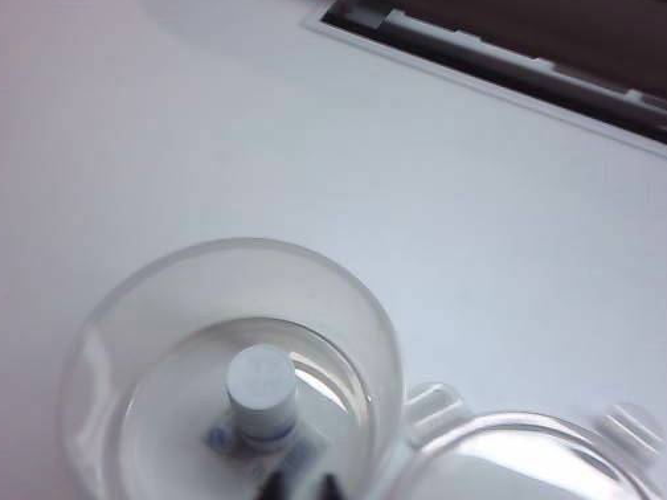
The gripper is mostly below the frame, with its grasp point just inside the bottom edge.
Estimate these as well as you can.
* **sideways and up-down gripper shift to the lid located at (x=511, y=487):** Right: 8.8 centimeters, down: 19.4 centimeters.
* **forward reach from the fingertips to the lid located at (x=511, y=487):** 14.4 centimeters.
